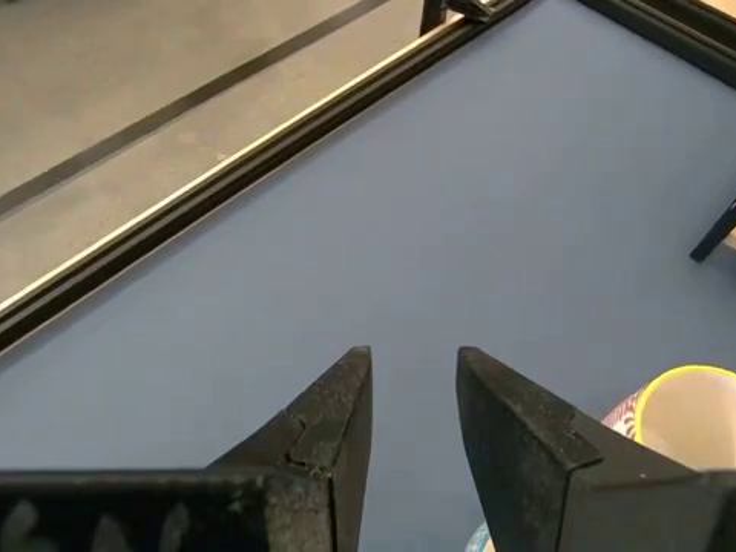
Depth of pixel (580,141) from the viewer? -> Approx. 49.5cm
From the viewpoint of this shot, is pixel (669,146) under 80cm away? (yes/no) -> Yes
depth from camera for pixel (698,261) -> Approx. 42.6cm
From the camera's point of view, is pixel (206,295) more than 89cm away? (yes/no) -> No
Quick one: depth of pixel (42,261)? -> Approx. 153.2cm
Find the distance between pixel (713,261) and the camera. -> Approx. 42.7cm
